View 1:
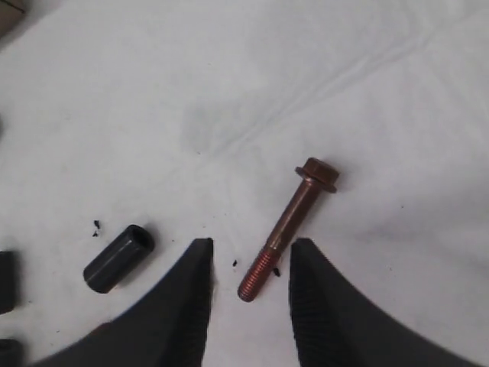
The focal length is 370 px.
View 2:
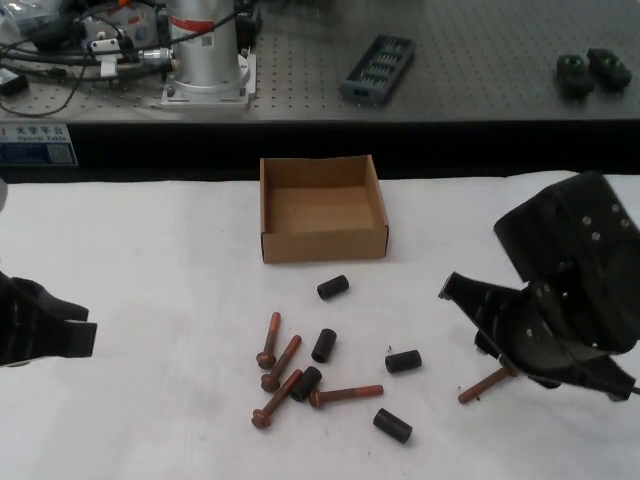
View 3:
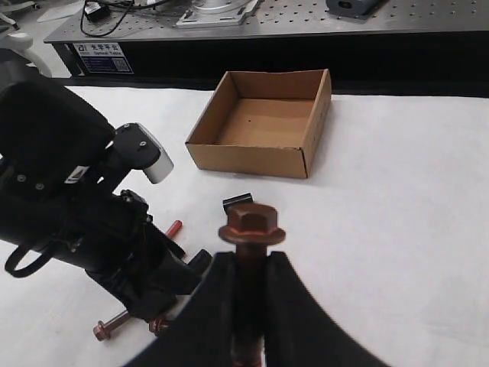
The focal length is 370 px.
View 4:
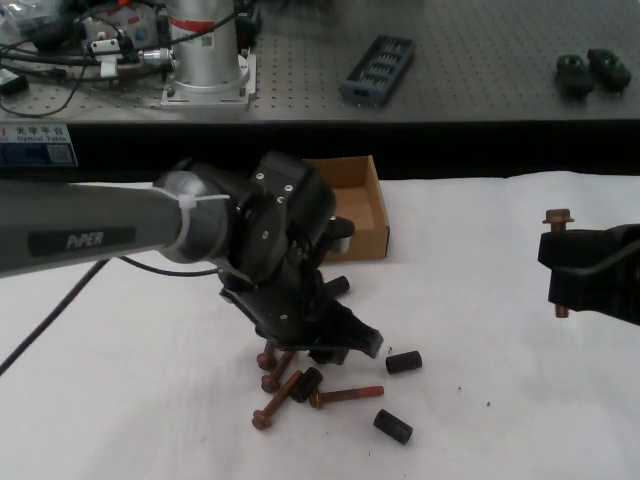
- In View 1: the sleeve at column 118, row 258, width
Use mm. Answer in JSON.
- {"result_mm": 16}
